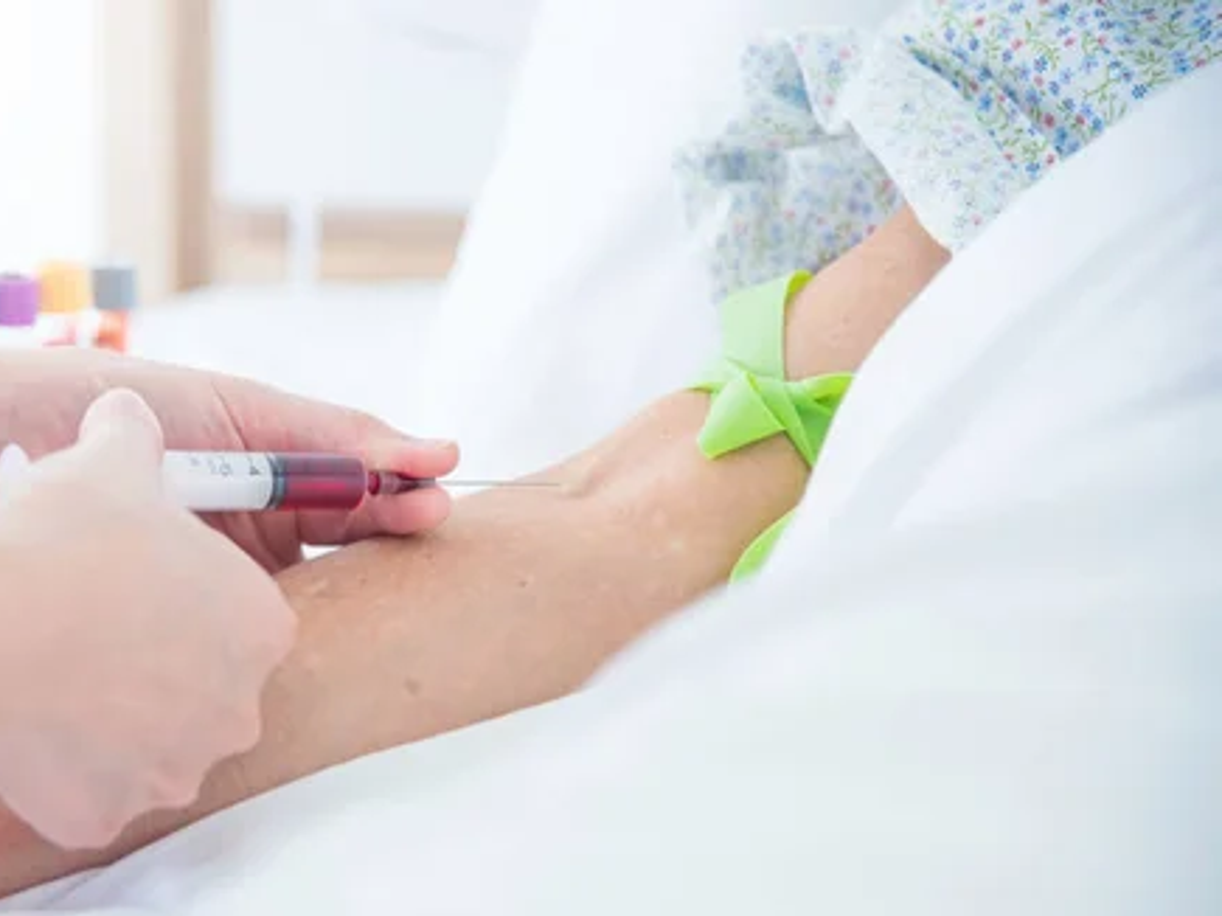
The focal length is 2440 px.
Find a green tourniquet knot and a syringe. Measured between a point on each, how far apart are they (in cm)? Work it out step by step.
Green tourniquet knot: at (762, 391), depth ~ 67.4 cm
Syringe: at (265, 479), depth ~ 59.6 cm
Offset across the image ~ 13.6 cm
Depth offset = 67.4 - 59.6 = 7.8 cm
Straight-line distance = sqrt(offset across the image**2 + depth offset**2) = sqrt(13.6**2 + 7.8**2) = 15.7 cm
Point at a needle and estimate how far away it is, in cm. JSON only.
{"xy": [495, 484], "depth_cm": 66.4}
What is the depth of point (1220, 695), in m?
0.484
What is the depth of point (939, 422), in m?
0.582
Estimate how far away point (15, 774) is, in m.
0.476
